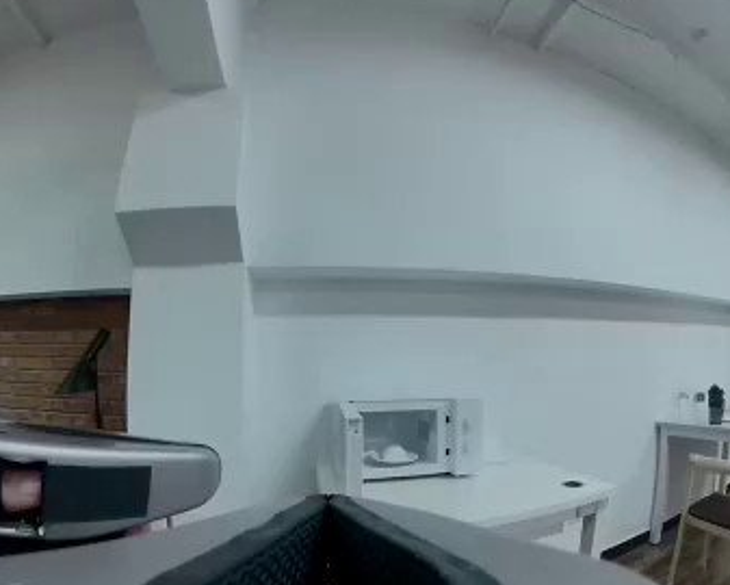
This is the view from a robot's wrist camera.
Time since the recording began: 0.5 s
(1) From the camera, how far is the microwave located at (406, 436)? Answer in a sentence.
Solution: The depth is 1.15m.
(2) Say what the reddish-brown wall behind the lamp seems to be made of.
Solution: It seems to be made of bricks.
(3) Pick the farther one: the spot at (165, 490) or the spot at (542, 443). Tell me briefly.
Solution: The spot at (542, 443).
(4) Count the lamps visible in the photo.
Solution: There is one lamp visible.
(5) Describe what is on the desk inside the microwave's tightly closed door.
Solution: The microwave's door is actually open, and a plate with something white on it can be seen inside.
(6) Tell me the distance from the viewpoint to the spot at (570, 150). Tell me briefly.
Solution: 1.55m, roughly.
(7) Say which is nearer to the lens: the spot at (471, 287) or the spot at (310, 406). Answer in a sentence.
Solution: The spot at (310, 406) sits closer.
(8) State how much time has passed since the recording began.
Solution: 0.5 s
